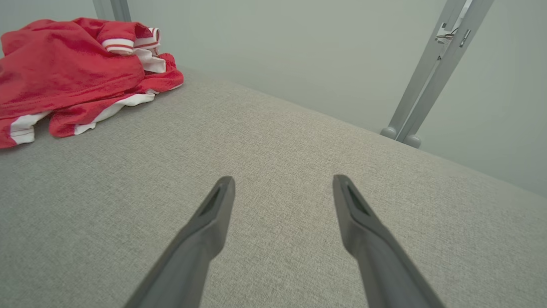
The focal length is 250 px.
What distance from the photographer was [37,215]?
234 millimetres

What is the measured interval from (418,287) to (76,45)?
44.7 cm

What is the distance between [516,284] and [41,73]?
1.901 ft

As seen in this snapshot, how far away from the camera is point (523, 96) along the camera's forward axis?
0.51m

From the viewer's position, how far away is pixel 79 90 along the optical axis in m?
0.33

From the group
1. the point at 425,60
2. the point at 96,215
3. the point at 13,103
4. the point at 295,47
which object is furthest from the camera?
the point at 295,47

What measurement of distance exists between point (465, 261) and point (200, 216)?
278 mm

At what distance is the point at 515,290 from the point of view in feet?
0.71

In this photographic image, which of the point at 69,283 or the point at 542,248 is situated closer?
the point at 69,283

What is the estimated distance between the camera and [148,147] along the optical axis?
0.31 meters

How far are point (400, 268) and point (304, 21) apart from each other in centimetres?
68.6

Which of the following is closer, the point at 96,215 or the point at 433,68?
the point at 96,215

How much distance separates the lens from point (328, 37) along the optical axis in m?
0.63

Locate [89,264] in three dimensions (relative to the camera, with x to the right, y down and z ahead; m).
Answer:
(-0.159, 0.096, 0.205)

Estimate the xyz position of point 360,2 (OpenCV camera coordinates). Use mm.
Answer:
(197, -343, 563)

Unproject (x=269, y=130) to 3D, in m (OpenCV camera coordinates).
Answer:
(-0.005, -0.034, 0.368)

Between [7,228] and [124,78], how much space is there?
0.752 feet

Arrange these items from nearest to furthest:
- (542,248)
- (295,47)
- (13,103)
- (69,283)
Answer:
(69,283)
(542,248)
(13,103)
(295,47)

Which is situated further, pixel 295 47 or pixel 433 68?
pixel 295 47

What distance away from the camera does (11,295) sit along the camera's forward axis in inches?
7.34

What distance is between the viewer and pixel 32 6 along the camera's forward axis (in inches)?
24.30

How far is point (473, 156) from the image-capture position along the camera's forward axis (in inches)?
24.35

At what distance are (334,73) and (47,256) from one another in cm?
67.0
